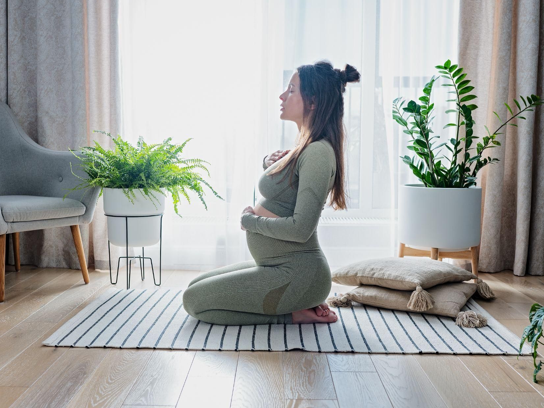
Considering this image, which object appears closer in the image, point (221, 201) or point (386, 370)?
point (386, 370)

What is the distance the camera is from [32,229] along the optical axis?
100 inches

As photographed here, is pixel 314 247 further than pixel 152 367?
Yes

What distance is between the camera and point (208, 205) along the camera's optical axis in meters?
3.24

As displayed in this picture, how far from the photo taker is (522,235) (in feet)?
10.1

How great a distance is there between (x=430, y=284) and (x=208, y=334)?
100 centimetres

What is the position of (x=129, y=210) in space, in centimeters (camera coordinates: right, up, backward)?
(-68, -3, -256)

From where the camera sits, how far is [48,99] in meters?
3.10

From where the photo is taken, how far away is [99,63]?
10.2 feet

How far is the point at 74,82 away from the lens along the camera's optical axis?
3070 mm

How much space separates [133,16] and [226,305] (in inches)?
76.2

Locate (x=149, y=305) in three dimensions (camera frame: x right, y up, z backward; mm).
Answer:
(-551, -455, -2395)

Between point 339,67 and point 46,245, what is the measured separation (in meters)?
2.04

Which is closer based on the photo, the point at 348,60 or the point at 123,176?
the point at 123,176

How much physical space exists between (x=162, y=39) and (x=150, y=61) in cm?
15

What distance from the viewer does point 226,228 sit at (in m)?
3.16

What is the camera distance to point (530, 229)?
3.16m

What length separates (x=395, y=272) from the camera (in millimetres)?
2384

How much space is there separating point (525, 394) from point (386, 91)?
6.57ft

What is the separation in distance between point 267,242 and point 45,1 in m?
2.06

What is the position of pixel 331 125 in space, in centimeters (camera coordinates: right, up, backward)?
(22, 29, -202)

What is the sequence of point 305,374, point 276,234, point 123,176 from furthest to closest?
1. point 123,176
2. point 276,234
3. point 305,374

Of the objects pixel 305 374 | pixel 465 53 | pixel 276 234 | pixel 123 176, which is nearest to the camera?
pixel 305 374
